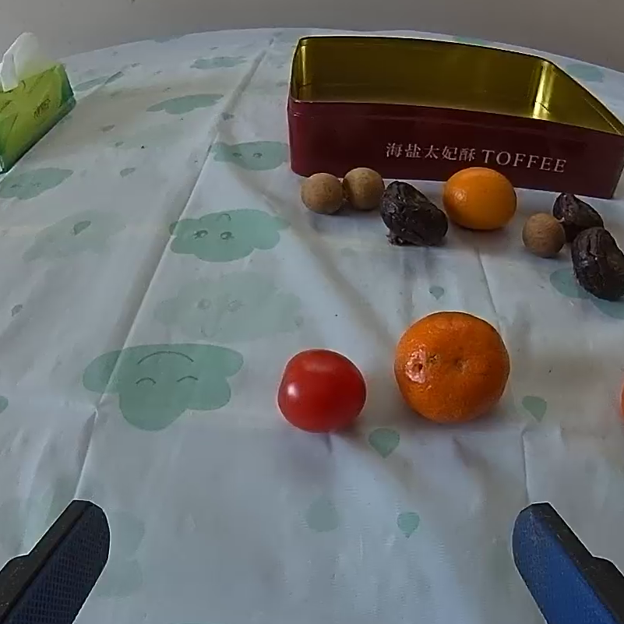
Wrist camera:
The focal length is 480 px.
Question: If the left arm grips the red tomato located at 320,392 across its width and the right arm grips the green tissue box located at 1,122 the same way, which arm's gripper is open wider, left arm or right arm?
Answer: right arm

Question: If only a small saucer is free to put one down on, which would fit on it more easily, the red tomato located at 320,392 or the green tissue box located at 1,122?
Answer: the red tomato

